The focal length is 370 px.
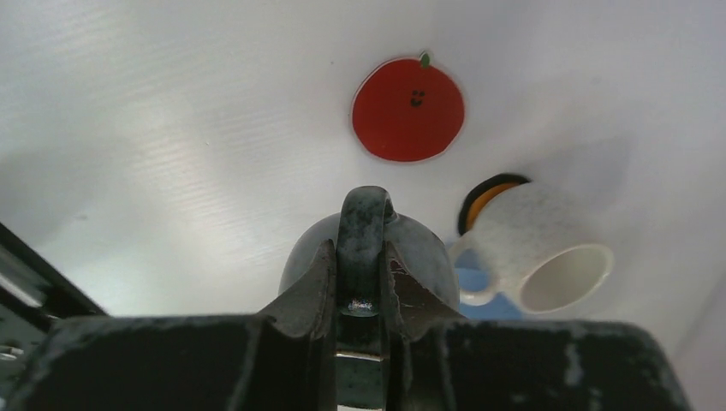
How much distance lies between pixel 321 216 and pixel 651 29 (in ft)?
0.924

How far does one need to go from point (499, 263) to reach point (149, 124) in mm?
264

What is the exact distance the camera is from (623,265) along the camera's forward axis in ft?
1.430

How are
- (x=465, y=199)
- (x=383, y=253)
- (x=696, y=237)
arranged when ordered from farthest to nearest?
(x=696, y=237)
(x=465, y=199)
(x=383, y=253)

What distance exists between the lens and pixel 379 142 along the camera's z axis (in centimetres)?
27.6

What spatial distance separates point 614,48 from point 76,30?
346mm

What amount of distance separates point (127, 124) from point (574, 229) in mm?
310

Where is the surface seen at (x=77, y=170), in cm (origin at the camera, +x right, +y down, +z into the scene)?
(-19.5, -2.4, 24.7)

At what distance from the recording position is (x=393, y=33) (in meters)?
0.231

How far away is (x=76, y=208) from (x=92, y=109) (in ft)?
0.272

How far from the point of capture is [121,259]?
29.7cm

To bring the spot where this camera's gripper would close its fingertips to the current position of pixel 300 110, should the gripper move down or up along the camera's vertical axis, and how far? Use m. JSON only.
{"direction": "up", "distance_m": 0.084}

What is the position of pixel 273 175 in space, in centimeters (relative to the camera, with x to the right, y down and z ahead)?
(-6.8, -2.4, 27.6)

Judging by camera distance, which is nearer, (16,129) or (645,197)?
(16,129)

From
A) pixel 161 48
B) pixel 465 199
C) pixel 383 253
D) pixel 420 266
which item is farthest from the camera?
pixel 465 199

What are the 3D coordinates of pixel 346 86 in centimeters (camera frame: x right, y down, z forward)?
(-1.2, -8.1, 24.5)

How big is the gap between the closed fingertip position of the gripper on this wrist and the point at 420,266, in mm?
28

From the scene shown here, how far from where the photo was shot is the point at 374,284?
0.096 m

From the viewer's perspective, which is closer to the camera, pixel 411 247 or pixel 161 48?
pixel 411 247

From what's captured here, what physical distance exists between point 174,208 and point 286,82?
0.131m

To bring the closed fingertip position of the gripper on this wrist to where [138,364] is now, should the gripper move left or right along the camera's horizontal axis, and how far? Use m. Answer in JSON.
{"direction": "left", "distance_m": 0.018}

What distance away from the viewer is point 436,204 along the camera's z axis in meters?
0.324

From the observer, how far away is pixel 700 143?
0.339 metres

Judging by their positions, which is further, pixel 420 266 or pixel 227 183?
pixel 227 183

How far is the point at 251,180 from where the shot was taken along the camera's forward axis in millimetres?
275

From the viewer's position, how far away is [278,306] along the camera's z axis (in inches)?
3.21

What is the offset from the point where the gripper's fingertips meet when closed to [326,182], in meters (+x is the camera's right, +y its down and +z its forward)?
(-0.028, -0.037, 0.140)
